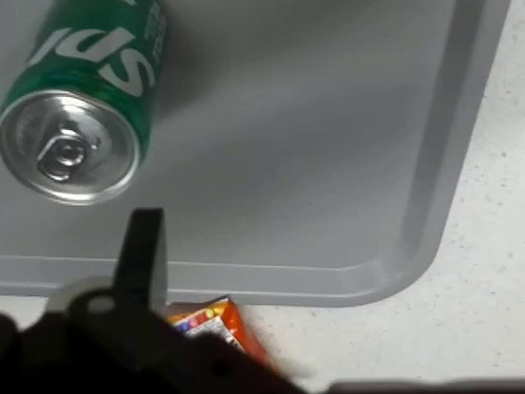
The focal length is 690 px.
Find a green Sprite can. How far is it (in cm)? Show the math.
Location: (74, 130)
Opposite edges: (28, 58), (151, 119)
Apparent size = √((151 − 28)² + (119 − 58)²) = 137 px
True size ≈ 5.2 cm
Distance = focal length × true size ÷ apparent size = 690 × 5.2 ÷ 137 = 26.2 cm
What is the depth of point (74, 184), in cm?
27.0
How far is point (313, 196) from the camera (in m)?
0.408
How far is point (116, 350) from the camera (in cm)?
9.8
